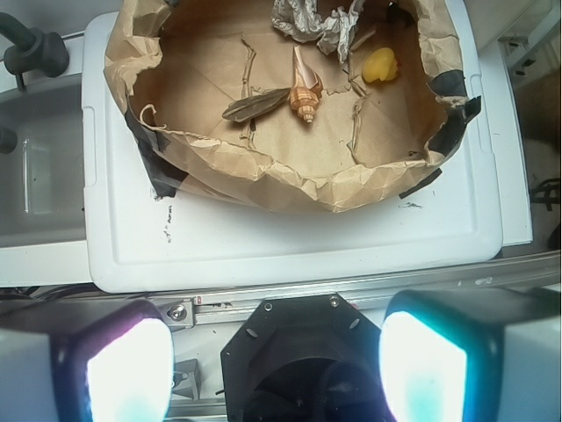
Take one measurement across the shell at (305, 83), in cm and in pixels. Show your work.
Physical span ≈ 2.7 cm
Endpoints: (293, 83), (322, 85)
Span in pixels = √((322 − 293)² + (85 − 83)²) = 29 px
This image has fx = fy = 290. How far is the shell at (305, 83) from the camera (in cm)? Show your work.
Depth = focal length × physical span ÷ span in pixels = 290 × 2.7 ÷ 29 = 27.0 cm
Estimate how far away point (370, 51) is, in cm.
27.9
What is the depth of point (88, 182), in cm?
28.4
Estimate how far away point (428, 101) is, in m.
0.258
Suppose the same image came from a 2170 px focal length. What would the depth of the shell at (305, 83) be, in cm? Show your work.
Depth = focal length × physical span ÷ span in pixels = 2170 × 2.7 ÷ 29 = 202.0 cm
